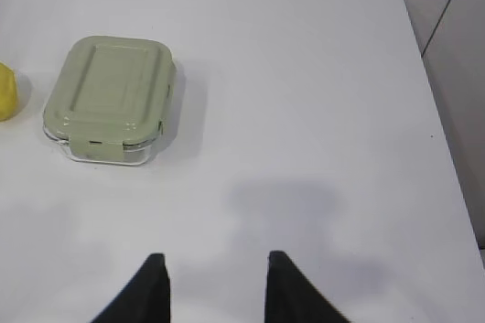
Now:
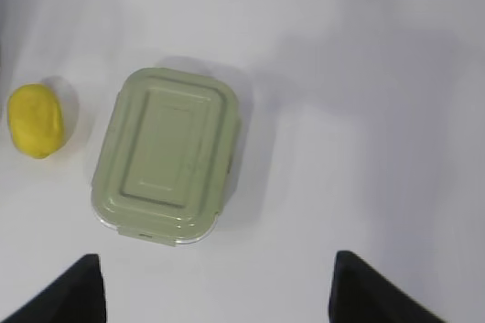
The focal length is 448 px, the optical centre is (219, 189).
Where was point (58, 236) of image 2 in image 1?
[10, 179]
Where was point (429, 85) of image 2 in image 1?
[323, 55]
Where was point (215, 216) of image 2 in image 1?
[159, 126]
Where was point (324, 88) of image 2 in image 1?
[241, 62]
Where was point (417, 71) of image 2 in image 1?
[312, 48]
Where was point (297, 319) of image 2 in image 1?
[244, 218]
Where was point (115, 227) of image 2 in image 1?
[67, 141]
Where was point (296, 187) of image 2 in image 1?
[228, 125]
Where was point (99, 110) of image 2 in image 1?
[50, 88]
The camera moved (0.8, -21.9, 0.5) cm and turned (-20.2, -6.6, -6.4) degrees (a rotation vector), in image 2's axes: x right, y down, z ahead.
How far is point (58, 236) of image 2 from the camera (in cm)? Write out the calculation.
Match in image 1: (10, 179)
Lens distortion: small
Without the rotation = (10, 179) rotated by (20.2, 6.6, 6.4) degrees = (68, -5)
Disparity in y = -5 - 236 = -241 px
Pixels from centre = -5 - 189 = -194 px
Depth = (focal length * move down - pixels from centre * move ahead) / disparity = (448 * (-21.9) - (-194) * 0.5) / (-241) = (-9811.2 - (-97)) / (-241) = -9714.2 / (-241) = 40.3 cm
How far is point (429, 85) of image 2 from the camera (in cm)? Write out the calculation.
Match in image 1: (323, 55)
Lens distortion: small
Without the rotation = (323, 55) rotated by (20.2, 6.6, 6.4) degrees = (434, -137)
Disparity in y = -137 - 85 = -222 px
Pixels from centre = -137 - 189 = -326 px
Depth = (focal length * move down - pixels from centre * move ahead) / disparity = (448 * (-21.9) - (-326) * 0.5) / (-222) = (-9811.2 - (-163)) / (-222) = -9648.2 / (-222) = 43.5 cm
